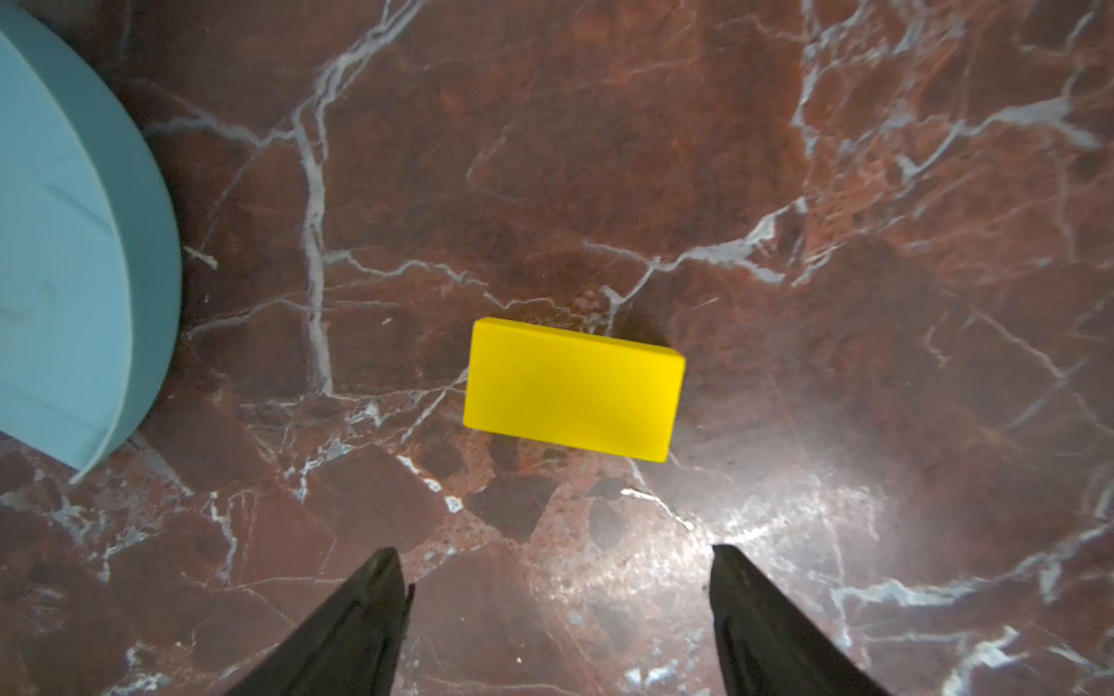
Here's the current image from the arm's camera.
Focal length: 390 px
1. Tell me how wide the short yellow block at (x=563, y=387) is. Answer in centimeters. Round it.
3
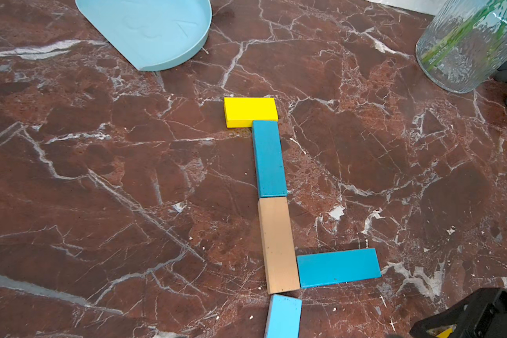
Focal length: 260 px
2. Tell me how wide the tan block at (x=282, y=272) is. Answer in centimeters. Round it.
3
